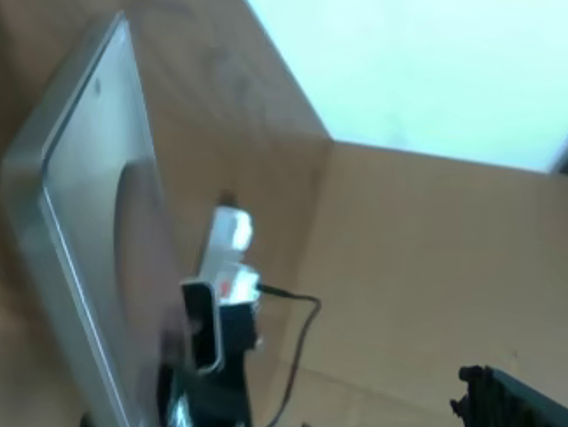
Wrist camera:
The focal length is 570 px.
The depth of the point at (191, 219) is 577 mm.
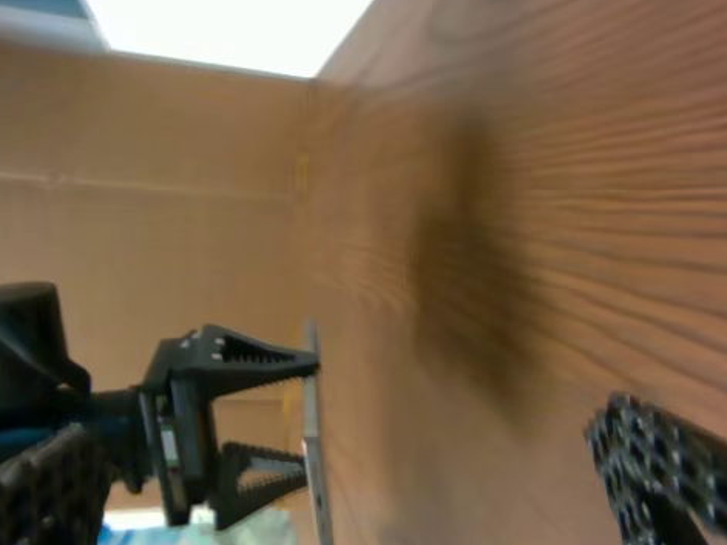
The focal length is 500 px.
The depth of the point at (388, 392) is 480 mm.
